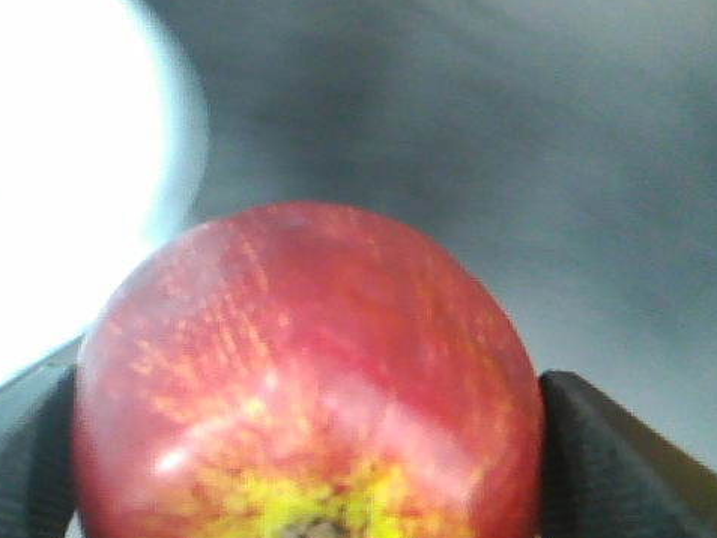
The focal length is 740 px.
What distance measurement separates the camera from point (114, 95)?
0.23 m

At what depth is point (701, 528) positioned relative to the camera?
7.8 cm

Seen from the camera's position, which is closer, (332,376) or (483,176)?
(332,376)

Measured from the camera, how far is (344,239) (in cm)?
10.6

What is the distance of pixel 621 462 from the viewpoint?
0.303ft

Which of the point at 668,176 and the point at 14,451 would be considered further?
the point at 668,176

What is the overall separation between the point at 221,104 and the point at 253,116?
0.046 ft

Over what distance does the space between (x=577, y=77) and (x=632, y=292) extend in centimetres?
11.4

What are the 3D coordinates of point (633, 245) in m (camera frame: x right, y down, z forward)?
(0.128, -0.011, 0.359)

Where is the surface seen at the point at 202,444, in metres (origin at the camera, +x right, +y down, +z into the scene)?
(-0.019, 0.021, 0.089)

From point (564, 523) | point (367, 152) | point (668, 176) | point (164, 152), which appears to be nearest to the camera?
point (564, 523)

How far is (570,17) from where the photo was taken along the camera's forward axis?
295mm

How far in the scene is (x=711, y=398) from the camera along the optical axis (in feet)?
1.16

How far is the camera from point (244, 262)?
10.2 cm

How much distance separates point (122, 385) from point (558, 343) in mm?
282

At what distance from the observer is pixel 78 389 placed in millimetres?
103

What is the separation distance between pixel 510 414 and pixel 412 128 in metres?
0.20

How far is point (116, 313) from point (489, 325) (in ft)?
0.17

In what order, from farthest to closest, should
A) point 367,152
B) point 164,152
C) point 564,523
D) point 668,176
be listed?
1. point 668,176
2. point 367,152
3. point 164,152
4. point 564,523

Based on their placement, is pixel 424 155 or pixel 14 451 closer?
pixel 14 451

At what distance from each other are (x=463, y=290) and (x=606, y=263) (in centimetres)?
26.6

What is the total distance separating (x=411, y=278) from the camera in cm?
10.4

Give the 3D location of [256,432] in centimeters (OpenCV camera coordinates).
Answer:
(-1.2, 1.9, 9.0)
